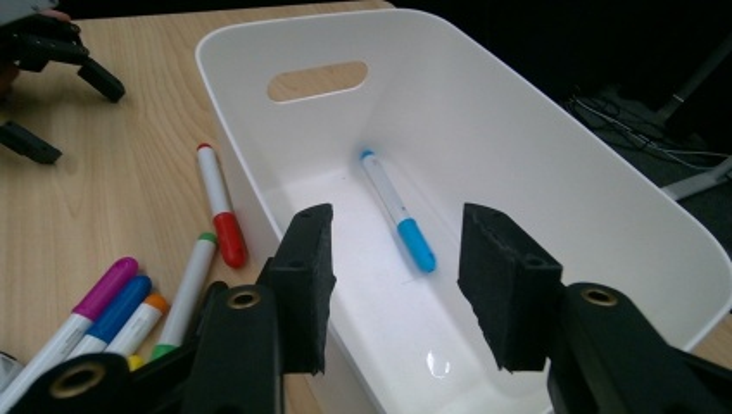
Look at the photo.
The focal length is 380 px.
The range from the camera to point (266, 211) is 13.3 cm.
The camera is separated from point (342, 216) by 32.5 cm.
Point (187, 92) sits 40.7 cm from the camera.
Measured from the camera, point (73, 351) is 22.3 cm away.
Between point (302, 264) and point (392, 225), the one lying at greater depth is point (392, 225).
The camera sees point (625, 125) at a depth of 166.1 cm.
